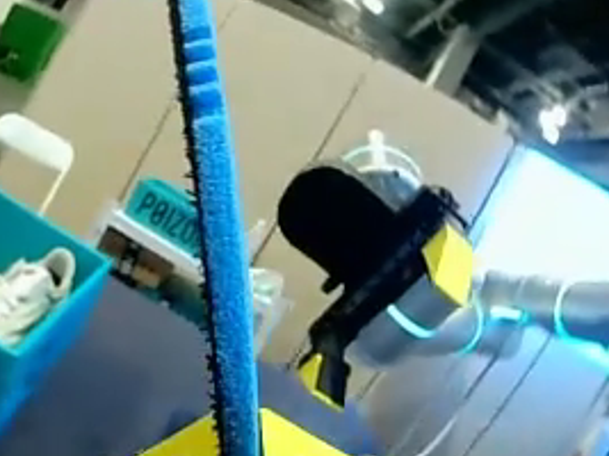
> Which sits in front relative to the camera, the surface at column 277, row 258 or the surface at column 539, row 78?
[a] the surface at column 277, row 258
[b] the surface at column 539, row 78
a
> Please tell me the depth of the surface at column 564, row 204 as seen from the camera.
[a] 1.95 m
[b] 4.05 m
a
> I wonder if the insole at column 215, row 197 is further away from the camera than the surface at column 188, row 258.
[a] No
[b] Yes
a
